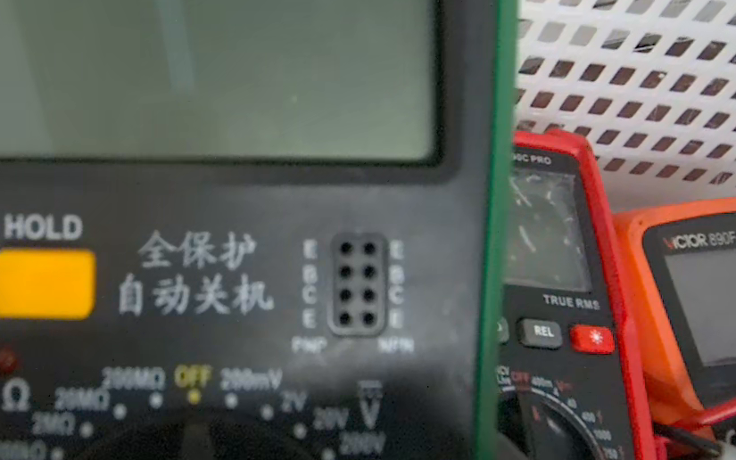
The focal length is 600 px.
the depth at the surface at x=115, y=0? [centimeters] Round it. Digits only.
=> 7
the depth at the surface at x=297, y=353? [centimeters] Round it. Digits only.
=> 8
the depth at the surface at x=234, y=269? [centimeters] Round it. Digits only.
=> 7
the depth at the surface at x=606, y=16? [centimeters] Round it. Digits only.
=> 21
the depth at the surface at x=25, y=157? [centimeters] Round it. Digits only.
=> 7
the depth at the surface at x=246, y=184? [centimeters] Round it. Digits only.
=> 7
